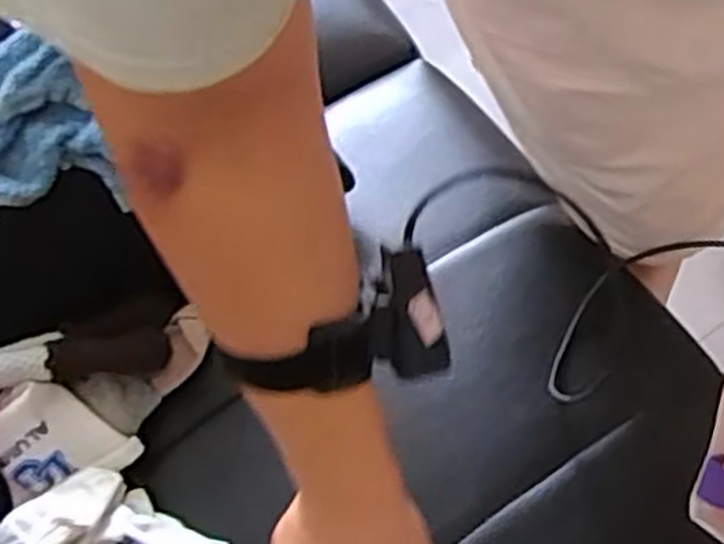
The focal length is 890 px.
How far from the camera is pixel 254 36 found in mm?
327

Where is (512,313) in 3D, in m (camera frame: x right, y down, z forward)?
(0.119, 0.033, 0.689)

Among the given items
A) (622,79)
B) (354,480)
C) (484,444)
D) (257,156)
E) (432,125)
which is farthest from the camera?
(432,125)

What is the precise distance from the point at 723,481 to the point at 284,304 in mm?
261

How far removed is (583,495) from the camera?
2.083 feet

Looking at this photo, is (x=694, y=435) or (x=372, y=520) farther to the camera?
(x=694, y=435)

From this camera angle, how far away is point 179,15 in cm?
30.0

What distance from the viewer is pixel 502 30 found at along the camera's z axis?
1.771 ft

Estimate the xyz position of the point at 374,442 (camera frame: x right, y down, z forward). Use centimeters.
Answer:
(0.7, 8.6, 44.9)

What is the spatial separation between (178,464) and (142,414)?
0.048 meters

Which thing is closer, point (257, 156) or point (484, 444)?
point (257, 156)

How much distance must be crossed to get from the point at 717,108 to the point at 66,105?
1.515 ft

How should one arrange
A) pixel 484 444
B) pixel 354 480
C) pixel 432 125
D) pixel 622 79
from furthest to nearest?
1. pixel 432 125
2. pixel 484 444
3. pixel 622 79
4. pixel 354 480

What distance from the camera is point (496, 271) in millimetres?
711

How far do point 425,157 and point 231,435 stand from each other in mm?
301

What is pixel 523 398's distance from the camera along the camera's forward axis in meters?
0.653

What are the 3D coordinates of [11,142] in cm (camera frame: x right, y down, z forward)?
(-24.4, -8.9, 70.3)

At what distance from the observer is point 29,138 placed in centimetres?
70.1

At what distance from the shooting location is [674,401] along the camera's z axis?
0.657 metres

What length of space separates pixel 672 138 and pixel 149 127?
338 millimetres

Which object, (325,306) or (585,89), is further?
(585,89)

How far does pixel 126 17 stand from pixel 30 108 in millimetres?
441

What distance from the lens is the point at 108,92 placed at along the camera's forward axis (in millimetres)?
368
